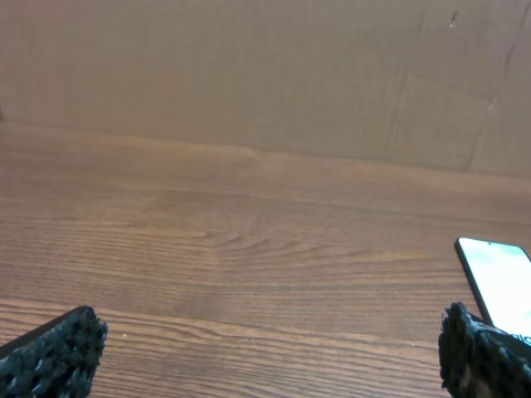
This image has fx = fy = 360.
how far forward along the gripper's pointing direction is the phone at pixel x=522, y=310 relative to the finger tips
about 18.1 centimetres
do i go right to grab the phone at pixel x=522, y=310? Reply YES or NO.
YES
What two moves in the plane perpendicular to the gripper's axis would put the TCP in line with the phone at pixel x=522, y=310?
right by 22.8 centimetres and down by 16.5 centimetres
